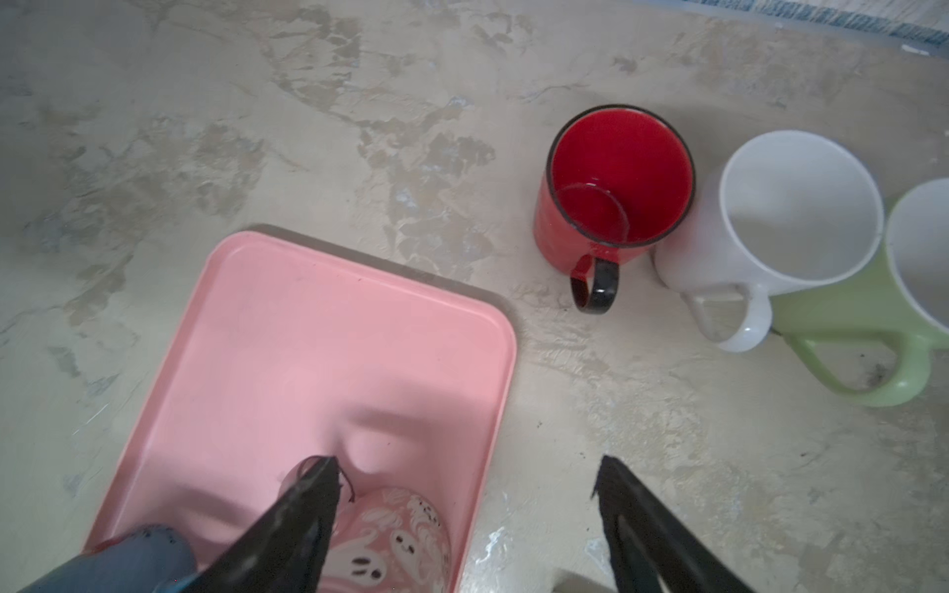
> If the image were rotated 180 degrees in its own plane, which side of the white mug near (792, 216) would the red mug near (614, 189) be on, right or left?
Right
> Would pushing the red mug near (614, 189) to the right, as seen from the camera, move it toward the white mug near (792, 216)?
Yes
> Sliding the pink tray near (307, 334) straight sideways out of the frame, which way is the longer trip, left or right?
Right
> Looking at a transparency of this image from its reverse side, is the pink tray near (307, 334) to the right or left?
Right
